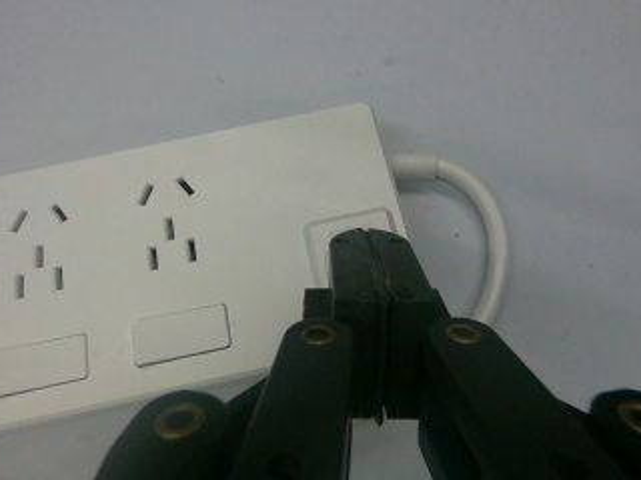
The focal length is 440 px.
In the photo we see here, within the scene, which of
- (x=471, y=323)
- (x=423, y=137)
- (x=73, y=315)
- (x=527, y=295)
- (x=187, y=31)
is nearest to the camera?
(x=471, y=323)

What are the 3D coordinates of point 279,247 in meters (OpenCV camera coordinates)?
(-0.013, 0.002, 0.143)

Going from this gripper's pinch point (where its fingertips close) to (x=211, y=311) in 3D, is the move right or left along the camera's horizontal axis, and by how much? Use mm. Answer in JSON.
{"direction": "left", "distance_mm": 45}

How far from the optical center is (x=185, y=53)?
0.20m

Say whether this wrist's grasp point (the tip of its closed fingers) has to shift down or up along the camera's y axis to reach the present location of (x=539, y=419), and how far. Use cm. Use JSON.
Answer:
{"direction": "down", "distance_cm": 1.7}

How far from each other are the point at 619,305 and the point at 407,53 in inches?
5.29

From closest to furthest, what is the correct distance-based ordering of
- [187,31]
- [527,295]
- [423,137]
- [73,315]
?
[73,315], [527,295], [423,137], [187,31]

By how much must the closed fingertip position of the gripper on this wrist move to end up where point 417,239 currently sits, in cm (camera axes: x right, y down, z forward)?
(2.7, -0.7, 5.5)

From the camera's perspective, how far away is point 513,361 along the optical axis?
6.7 cm

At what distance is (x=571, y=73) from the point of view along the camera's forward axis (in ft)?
0.61

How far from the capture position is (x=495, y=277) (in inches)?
6.08

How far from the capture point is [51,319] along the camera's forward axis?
0.14 metres

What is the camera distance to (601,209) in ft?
0.55

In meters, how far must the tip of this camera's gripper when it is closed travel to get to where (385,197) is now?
0.04

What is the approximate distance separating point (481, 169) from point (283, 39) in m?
0.11

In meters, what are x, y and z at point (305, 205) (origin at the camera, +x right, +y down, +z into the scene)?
(-0.005, -0.012, 0.147)

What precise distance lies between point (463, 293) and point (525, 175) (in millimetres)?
56

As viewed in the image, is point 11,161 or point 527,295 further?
point 11,161

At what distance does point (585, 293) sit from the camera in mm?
158

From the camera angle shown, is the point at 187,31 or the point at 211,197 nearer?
the point at 211,197

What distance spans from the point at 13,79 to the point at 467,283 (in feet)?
0.72

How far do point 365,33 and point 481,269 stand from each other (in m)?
0.12

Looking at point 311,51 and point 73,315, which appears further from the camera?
point 311,51

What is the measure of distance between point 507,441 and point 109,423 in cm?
14.4

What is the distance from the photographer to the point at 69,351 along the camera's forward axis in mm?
135

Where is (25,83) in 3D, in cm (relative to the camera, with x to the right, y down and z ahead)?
(-13.4, -7.2, 19.9)

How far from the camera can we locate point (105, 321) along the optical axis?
0.14 metres
